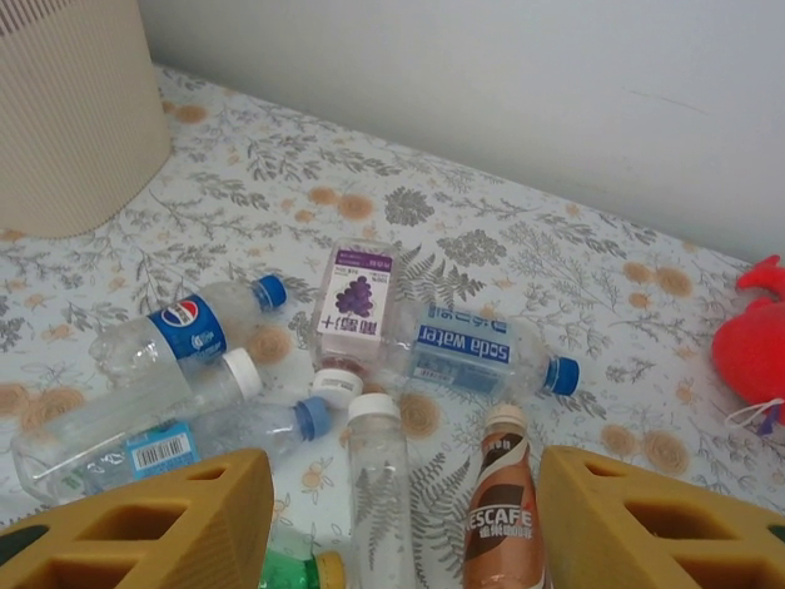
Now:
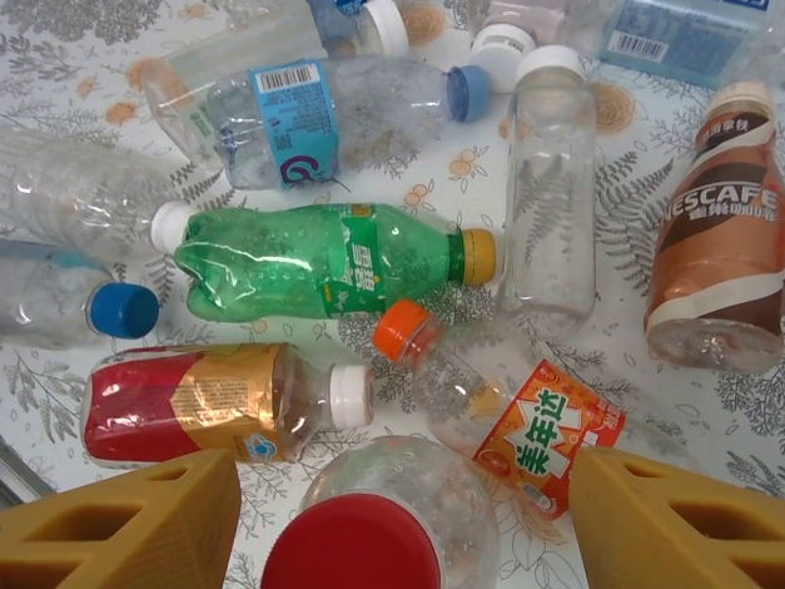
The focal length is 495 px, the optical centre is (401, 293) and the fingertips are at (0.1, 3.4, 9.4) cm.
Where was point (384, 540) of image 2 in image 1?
out of view
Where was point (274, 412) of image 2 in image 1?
out of view
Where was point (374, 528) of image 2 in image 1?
out of view
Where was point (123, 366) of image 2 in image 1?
out of view
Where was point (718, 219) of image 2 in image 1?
[497, 540]
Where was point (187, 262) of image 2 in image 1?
out of view
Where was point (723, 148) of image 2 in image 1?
[496, 466]
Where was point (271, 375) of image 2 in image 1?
out of view
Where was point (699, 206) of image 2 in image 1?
[485, 525]
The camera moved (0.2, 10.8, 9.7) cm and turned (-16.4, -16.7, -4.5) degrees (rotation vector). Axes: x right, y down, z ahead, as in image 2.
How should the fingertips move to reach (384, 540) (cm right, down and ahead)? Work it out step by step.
Match in image 1: out of view, so can't triangulate
Depth by eye ≈ 8.2 cm
Right of the camera = (x - centre x) * depth / focal length = (384 - 401) * 8.2 / 495 = -0.3 cm
Down from the camera = (y - centre y) * depth / focal length = (540 - 293) * 8.2 / 495 = 4.1 cm
From the fingertips = (right, down, depth) - fingertips = (-0.3, 4.1, 8.2) - (0.1, 3.4, 9.4) = (-0.4, 0.7, -1.2) cm
If I closed now, would that point be between the fingertips? yes
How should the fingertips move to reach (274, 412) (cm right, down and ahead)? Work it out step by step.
Match in image 1: out of view, so can't triangulate
Depth by eye ≈ 22.0 cm
Right of the camera = (x - centre x) * depth / focal length = (274 - 401) * 22.0 / 495 = -5.6 cm
Down from the camera = (y - centre y) * depth / focal length = (412 - 293) * 22.0 / 495 = 5.3 cm
From the fingertips = (right, down, depth) - fingertips = (-5.6, 5.3, 22.0) - (0.1, 3.4, 9.4) = (-5.7, 1.9, 12.6) cm
If I closed now, would that point be between the fingertips? no
